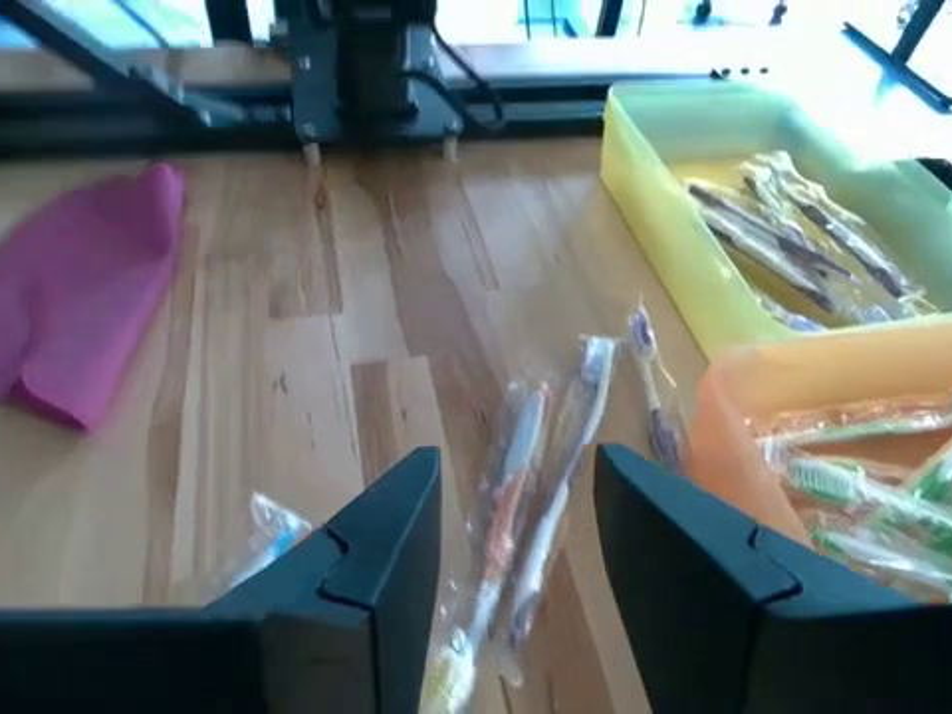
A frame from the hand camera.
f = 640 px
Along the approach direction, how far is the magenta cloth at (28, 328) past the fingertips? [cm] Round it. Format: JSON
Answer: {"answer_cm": 24}
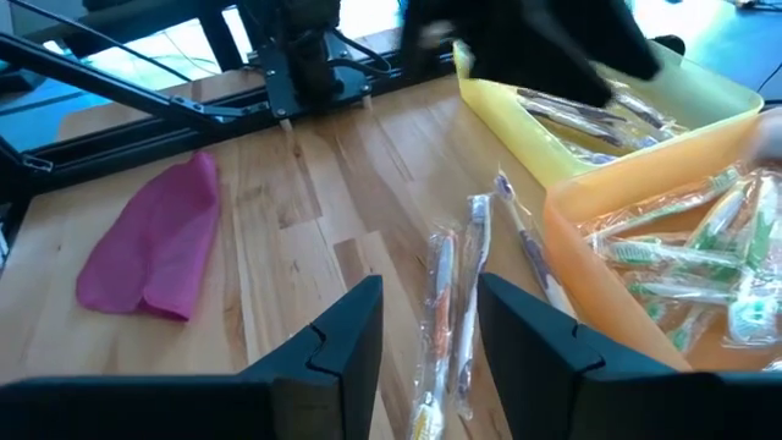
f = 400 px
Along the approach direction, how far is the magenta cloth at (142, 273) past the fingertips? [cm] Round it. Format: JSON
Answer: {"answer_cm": 22}
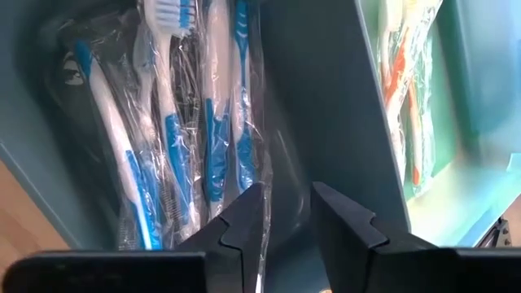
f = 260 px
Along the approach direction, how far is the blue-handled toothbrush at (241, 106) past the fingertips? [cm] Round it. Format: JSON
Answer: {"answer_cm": 4}
